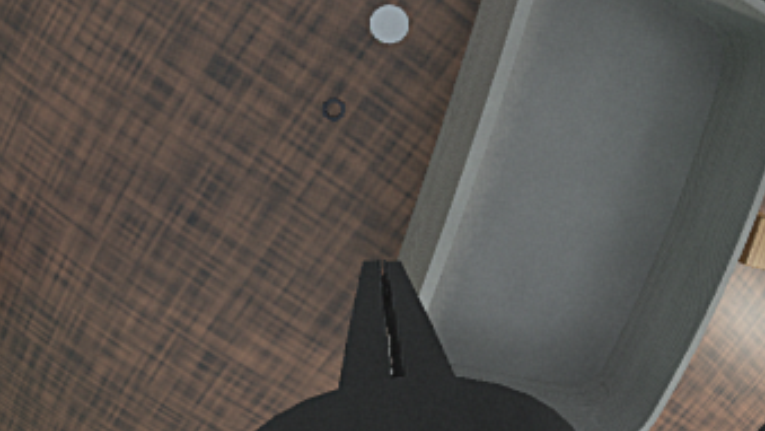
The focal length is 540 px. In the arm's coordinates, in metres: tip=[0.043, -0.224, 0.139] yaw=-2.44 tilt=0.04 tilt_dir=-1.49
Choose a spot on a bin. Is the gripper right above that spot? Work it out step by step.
Bin: pixel (599, 168)
Where the gripper would land: (361, 169)
Offset right in the picture: about 0.156 m
Offset up in the picture: about 0.005 m
Picture right, in the arm's axes = (cos(yaw), sin(yaw)) = (cos(-2.44), sin(-2.44)) = (-0.764, -0.645)
Picture up, in the arm's axes = (-sin(yaw), cos(yaw)) = (0.645, -0.764)
Move = offset right * picture right + offset up * picture up = 0.156 * (-0.764, -0.645) + 0.005 * (0.645, -0.764) = (-0.116, -0.104) m
Target = tip + move = (0.043, -0.224) + (-0.116, -0.104) = (-0.073, -0.328) m
Length of the move = sqrt((-0.116)^2 + (-0.104)^2) = 0.156 m
Lined up (within 0.02 m)? 0.156 >= 0.02, so no
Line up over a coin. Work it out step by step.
Coin: pixel (389, 23)
Where the gripper would land: (361, 169)
Offset right in the picture: about 0.015 m
Offset up in the picture: about 0.089 m
Picture right, in the arm's axes = (cos(yaw), sin(yaw)) = (cos(-2.44), sin(-2.44)) = (-0.764, -0.645)
Picture up, in the arm's axes = (-sin(yaw), cos(yaw)) = (0.645, -0.764)
Move = offset right * picture right + offset up * picture up = 0.015 * (-0.764, -0.645) + 0.089 * (0.645, -0.764) = (0.046, -0.078) m
Target = tip + move = (0.043, -0.224) + (0.046, -0.078) = (0.089, -0.302) m
Length of the move = sqrt(0.046^2 + (-0.078)^2) = 0.091 m
Lined up before moving (within 0.02 m)? 0.091 >= 0.02, so no
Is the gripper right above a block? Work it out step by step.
Block: pixel (763, 242)
Where the gripper would land: (361, 169)
Offset right in the picture: about 0.291 m
Offset up in the picture: about -0.038 m
Picture right, in the arm's axes = (cos(yaw), sin(yaw)) = (cos(-2.44), sin(-2.44)) = (-0.764, -0.645)
Picture up, in the arm's axes = (-sin(yaw), cos(yaw)) = (0.645, -0.764)
Move = offset right * picture right + offset up * picture up = 0.291 * (-0.764, -0.645) + (-0.038) * (0.645, -0.764) = (-0.247, -0.159) m
Target = tip + move = (0.043, -0.224) + (-0.247, -0.159) = (-0.204, -0.383) m
Length of the move = sqrt((-0.247)^2 + (-0.159)^2) = 0.294 m
Lined up (within 0.02 m)? 0.294 >= 0.02, so no
